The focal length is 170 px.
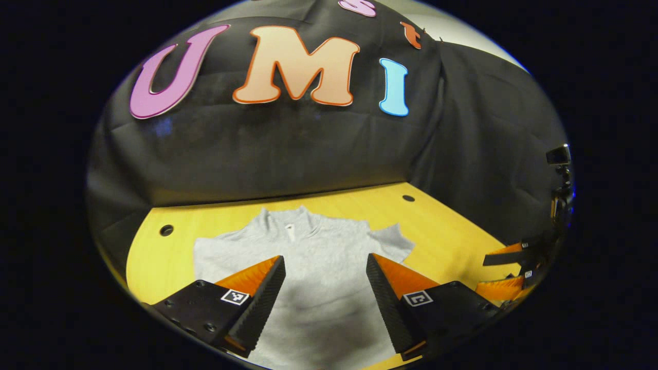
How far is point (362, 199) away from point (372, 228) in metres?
0.159

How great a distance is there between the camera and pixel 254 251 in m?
0.283

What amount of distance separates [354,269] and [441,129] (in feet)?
2.633

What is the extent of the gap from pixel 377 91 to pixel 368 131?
0.549ft

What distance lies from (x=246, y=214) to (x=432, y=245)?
50.2cm

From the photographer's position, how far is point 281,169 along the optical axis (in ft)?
1.434

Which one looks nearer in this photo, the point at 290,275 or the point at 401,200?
the point at 290,275

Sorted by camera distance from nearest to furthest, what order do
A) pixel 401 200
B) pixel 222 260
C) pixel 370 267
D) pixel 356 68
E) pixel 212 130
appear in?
pixel 370 267
pixel 222 260
pixel 212 130
pixel 356 68
pixel 401 200

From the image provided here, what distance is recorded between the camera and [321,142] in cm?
44.4

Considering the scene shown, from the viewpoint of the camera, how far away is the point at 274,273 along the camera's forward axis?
0.352 feet

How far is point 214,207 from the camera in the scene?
1.272ft

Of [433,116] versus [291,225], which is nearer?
[291,225]

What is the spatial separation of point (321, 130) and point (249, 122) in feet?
0.636

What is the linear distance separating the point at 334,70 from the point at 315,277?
0.559 meters

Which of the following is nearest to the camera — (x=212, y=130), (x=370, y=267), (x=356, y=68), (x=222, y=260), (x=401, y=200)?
(x=370, y=267)

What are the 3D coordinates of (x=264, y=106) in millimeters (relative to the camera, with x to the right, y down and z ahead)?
(-152, -222, 328)

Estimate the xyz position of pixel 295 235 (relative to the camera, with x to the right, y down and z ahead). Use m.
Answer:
(-0.073, 0.117, 0.340)

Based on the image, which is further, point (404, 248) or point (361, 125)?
point (361, 125)

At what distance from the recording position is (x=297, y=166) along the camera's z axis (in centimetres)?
45.4

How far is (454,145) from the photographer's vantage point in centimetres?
60.3

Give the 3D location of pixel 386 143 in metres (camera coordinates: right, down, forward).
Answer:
(0.209, -0.185, 0.553)

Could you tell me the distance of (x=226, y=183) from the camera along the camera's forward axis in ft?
1.265

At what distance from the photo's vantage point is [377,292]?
99 millimetres
